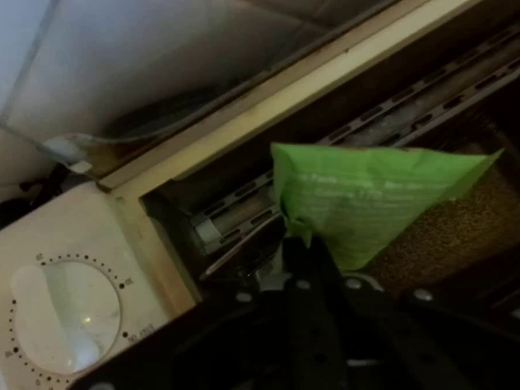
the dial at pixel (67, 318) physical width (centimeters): 3.9
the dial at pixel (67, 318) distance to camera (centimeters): 15.7
